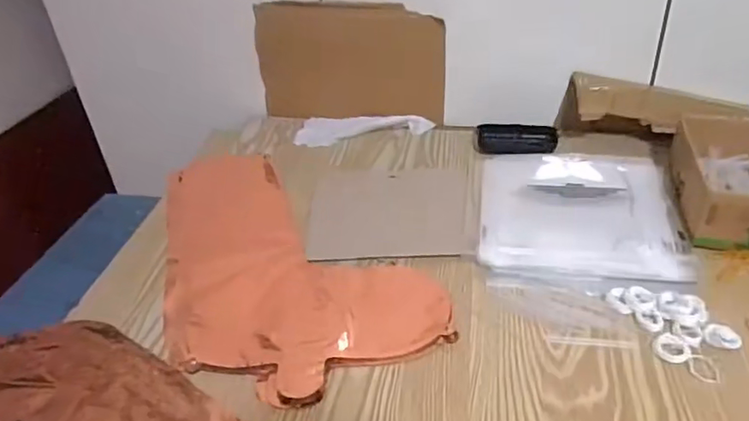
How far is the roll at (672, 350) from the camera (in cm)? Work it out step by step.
Edges: (652, 348), (691, 348)
Physical size ≈ 3.3 cm
Size in the image = 691 − 652 = 39 px
Focal length ≈ 560 px
Depth = focal length × physical size / size in the image = 560 × 3.3 / 39 = 47.4 cm
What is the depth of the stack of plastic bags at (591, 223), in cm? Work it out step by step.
Edges: (477, 245), (696, 259)
Physical size ≈ 25.5 cm
Size in the image = √((696 − 477)² + (259 − 245)²) = 219 px
Depth = focal length × physical size / size in the image = 560 × 25.5 / 219 = 65.2 cm
